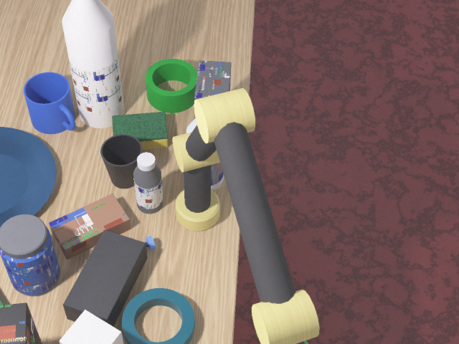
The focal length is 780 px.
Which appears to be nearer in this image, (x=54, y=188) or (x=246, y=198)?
(x=246, y=198)

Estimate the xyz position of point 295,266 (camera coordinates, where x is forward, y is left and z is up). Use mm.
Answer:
(2143, -182, -258)

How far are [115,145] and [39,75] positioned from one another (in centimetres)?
21.7

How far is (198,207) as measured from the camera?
1.330 meters

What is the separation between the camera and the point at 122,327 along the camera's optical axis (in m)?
1.220

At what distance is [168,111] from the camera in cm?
152.6

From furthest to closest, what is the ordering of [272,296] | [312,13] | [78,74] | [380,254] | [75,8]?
1. [312,13]
2. [380,254]
3. [78,74]
4. [75,8]
5. [272,296]

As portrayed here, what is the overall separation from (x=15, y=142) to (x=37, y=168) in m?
0.077

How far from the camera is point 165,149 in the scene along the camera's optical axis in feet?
4.831

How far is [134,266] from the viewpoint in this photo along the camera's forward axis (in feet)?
4.141

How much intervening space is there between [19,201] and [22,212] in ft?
0.106

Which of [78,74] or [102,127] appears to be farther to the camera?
[102,127]

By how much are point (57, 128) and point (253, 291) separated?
0.830 meters

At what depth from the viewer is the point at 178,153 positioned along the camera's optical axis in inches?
48.44

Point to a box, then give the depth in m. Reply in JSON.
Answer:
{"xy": [107, 278], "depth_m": 1.243}

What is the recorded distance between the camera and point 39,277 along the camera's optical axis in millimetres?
1235

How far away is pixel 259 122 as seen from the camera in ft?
8.071

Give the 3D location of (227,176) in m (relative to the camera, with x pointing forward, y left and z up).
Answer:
(0.980, 0.002, -0.006)
